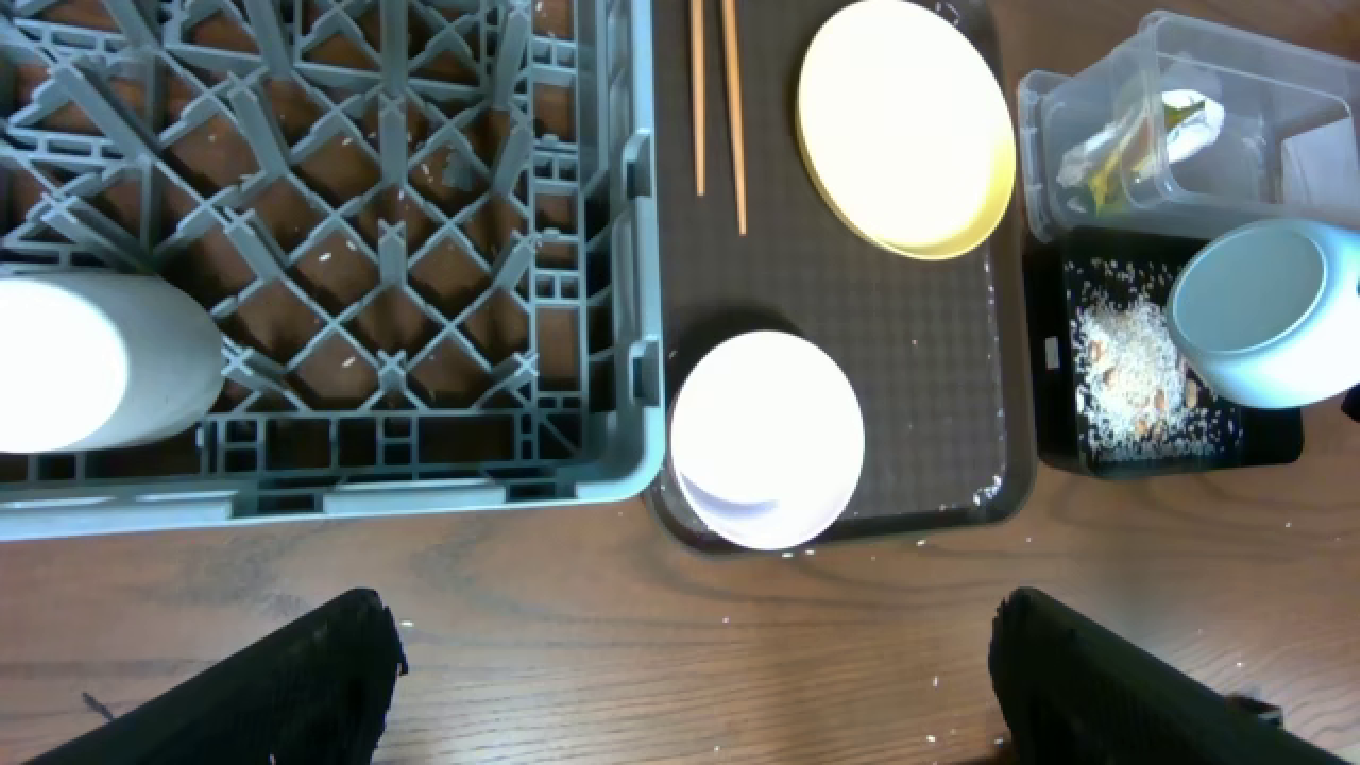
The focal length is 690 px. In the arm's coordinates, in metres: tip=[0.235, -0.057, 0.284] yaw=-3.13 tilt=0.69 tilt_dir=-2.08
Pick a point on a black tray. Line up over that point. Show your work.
Black tray: pixel (919, 321)
Spot straight below the gripper: (467, 511)
Error right in the picture: about 0.296 m
Error up in the picture: about 0.130 m
Picture right, in the arm's axes = (cos(yaw), sin(yaw)) = (cos(-3.13), sin(-3.13)) = (-1.000, -0.012)
Picture up, in the arm's axes = (-sin(yaw), cos(yaw)) = (0.012, -1.000)
Move = error right * picture right + error up * picture up = 0.296 * (-1.000, -0.012) + 0.130 * (0.012, -1.000) = (-0.294, -0.134) m
Goal = tip + move = (0.235, -0.057) + (-0.294, -0.134) = (-0.059, -0.191) m
Length of the move = sqrt((-0.294)^2 + (-0.134)^2) = 0.323 m
Lined up to begin with (within 0.02 m)? 0.323 >= 0.02, so no
